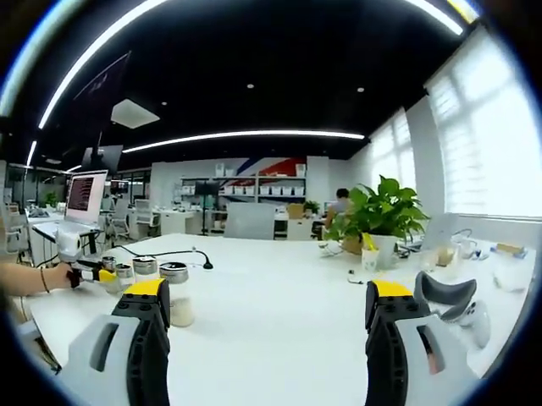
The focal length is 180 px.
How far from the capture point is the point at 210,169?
18.138ft

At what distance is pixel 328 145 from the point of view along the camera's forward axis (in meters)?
4.942

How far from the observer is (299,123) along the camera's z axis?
3602 millimetres

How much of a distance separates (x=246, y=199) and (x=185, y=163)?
243.9 centimetres

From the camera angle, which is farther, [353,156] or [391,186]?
[353,156]

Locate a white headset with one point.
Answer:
(454,297)

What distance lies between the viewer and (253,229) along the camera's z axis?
5.112 feet

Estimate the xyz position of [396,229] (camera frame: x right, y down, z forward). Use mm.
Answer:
(493, 105, 558)

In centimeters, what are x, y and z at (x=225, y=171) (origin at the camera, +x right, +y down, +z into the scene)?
(-139.0, -99.8, 552.6)

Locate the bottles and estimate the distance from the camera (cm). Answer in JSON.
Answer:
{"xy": [176, 297], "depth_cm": 25.2}

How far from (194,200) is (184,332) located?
5.520 m

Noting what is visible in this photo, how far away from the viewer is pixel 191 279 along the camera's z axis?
47.9cm

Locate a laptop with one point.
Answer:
[85, 195]

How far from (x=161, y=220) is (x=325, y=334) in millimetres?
3761

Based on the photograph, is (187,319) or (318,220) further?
(318,220)

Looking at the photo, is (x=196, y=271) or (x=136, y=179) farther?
(x=136, y=179)

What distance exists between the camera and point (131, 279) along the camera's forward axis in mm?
287

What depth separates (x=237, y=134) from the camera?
3.728m

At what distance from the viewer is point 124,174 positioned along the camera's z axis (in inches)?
190.14

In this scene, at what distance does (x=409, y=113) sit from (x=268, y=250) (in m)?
3.080
